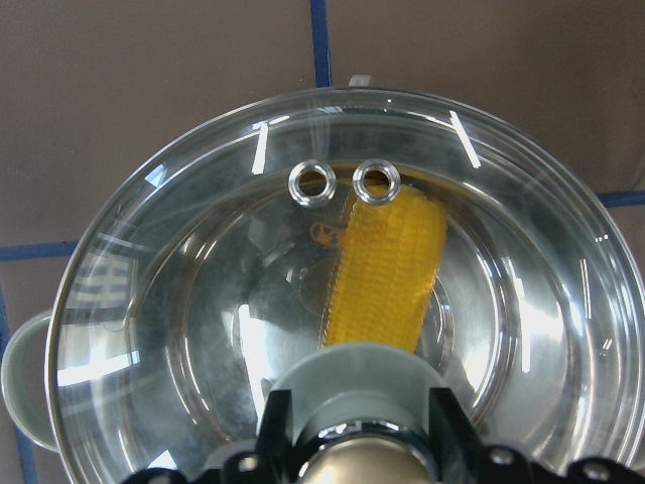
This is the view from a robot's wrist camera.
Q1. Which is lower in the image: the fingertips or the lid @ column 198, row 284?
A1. the fingertips

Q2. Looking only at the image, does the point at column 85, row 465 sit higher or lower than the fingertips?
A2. lower

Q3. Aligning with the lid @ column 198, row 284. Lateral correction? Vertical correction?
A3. 8.1 cm to the left / 2.7 cm up

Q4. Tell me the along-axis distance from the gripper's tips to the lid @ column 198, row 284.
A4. 9.5 cm

